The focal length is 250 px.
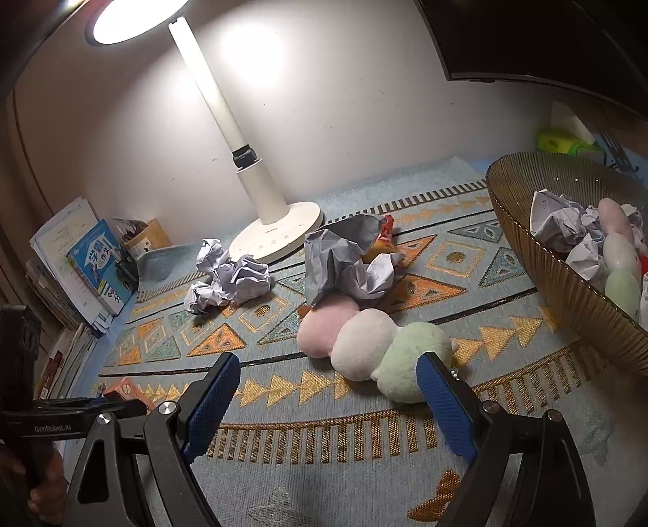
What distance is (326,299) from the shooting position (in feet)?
0.597

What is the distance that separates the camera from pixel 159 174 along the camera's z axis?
387mm

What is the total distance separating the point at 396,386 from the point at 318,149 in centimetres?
37.9

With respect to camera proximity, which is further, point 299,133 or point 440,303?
point 299,133

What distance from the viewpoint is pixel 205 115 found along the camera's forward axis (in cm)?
32.0

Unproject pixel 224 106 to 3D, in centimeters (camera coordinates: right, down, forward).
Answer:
(-14.5, -25.9, 26.5)

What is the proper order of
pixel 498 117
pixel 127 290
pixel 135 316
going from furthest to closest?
pixel 127 290
pixel 135 316
pixel 498 117

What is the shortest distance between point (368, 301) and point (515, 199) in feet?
0.522

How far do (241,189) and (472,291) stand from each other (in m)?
0.410

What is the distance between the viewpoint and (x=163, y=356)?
0.857 ft

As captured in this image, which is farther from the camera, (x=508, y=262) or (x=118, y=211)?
(x=118, y=211)

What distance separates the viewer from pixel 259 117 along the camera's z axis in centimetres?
33.2

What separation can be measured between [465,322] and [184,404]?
174 mm

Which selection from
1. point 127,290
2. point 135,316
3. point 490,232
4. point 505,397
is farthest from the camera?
point 127,290

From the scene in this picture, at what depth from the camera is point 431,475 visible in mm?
96

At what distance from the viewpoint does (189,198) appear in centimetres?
42.5

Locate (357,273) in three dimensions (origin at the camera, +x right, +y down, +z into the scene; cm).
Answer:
(2.1, -1.0, 17.3)

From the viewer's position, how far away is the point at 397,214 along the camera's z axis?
0.975 feet

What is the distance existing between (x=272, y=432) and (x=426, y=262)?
0.192 metres

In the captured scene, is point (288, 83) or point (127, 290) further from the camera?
point (127, 290)

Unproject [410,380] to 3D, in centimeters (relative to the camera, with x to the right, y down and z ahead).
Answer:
(4.3, 4.8, 11.9)

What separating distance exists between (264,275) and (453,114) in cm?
40.0

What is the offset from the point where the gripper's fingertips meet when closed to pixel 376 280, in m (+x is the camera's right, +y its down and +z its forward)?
(0.035, -0.042, 0.051)

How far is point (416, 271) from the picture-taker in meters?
0.215

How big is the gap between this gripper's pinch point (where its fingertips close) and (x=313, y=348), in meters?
0.045

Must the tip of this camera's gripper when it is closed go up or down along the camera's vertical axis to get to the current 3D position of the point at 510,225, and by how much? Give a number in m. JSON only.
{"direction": "up", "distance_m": 0.070}

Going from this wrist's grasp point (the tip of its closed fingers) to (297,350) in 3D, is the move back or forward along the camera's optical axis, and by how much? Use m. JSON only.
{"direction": "forward", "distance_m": 0.069}
